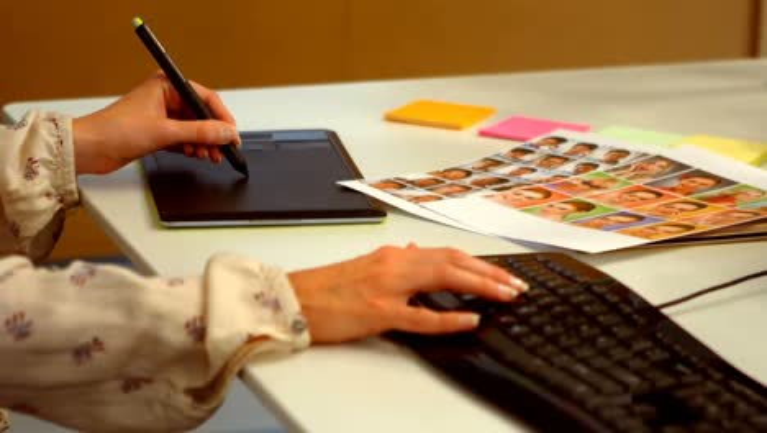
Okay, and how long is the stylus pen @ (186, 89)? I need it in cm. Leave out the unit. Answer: 15.3
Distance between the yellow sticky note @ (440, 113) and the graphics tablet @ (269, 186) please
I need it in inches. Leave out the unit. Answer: 11.2
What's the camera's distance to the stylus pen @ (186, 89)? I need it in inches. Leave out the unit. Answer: 62.2
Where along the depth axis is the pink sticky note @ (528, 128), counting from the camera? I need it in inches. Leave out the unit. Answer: 67.2
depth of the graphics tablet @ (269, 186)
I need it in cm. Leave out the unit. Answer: 151.8
